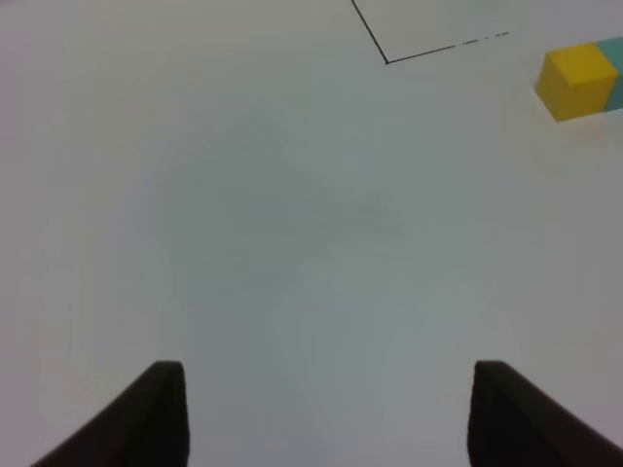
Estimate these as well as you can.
Q: what sideways move puts the gripper in line with the yellow cube? Roughly is fine.
A: Right by 200 millimeters.
Q: Given the gripper's current pointing direction, how far ahead of the fingertips is the yellow cube? Roughly is fine.
A: 366 millimeters.
Q: In the gripper frame, how far must I translate up or down so I'm aligned with the yellow cube? Roughly is fine.
A: Up by 9 millimeters.
